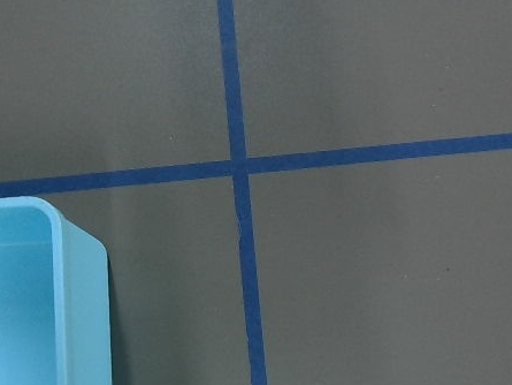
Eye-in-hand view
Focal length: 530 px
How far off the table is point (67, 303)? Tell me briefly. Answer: Relative to the table, the height of point (67, 303) is 101 millimetres.
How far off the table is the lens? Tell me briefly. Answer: The lens's height over the table is 346 millimetres.
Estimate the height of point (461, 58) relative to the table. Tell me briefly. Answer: Measured up from the table, point (461, 58) is at 0 millimetres.
